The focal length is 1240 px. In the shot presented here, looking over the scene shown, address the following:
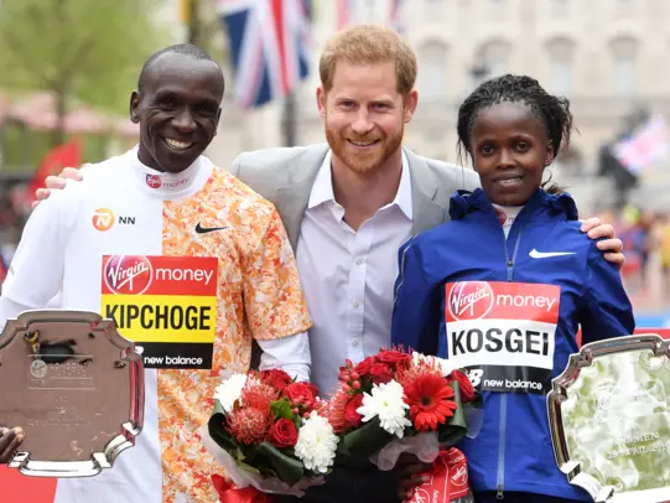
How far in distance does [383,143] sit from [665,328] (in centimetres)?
151

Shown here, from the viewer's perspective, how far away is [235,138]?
6713cm

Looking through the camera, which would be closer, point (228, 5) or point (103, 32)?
point (228, 5)

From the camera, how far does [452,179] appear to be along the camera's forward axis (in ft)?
15.3

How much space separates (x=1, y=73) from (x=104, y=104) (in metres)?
2.61

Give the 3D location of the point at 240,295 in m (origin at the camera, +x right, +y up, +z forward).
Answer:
(-0.30, -0.14, 3.95)

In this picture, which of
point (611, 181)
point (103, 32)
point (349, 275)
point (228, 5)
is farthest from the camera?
point (611, 181)

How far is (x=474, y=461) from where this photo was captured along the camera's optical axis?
12.3ft

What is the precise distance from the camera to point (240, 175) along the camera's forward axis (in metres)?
4.73

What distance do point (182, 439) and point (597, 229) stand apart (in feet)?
4.79

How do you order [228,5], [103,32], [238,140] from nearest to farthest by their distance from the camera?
[228,5] < [103,32] < [238,140]

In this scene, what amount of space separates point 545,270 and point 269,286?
2.86ft

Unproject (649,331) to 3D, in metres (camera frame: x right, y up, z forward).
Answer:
(1.25, -0.32, 4.93)

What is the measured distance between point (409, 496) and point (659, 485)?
0.74 metres

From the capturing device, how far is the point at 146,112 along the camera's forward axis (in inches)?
153

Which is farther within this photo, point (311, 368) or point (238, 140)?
point (238, 140)

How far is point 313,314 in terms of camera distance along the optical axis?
174 inches

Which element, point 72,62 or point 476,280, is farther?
point 72,62

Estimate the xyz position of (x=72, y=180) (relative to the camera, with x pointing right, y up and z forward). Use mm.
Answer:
(-841, 228, 3993)

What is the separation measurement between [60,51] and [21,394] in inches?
1113

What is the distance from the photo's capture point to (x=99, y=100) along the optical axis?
1202 inches

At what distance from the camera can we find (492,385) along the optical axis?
3.77 m

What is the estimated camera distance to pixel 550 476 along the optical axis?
3.68 m
